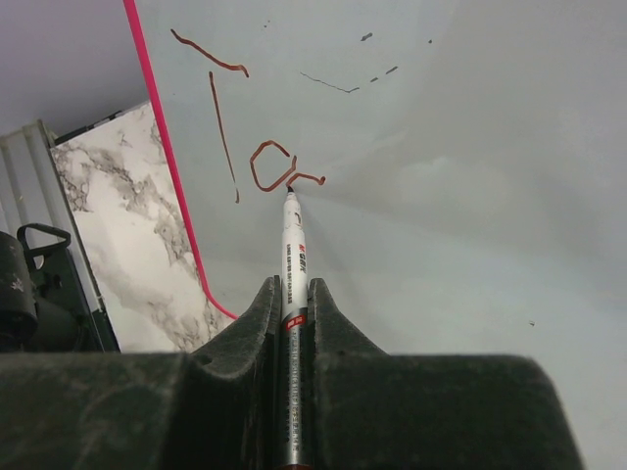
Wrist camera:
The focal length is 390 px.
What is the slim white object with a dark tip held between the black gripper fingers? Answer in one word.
Marker
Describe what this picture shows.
A black gripper holds a white marker against a pale board with a pink-red edge, where some reddish-brown letters and a few dark marks have been drawn, with a marble-patterned surface off to the side.
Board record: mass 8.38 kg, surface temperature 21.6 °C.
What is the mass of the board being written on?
8.38 kg
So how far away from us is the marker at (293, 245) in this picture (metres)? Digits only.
0.16
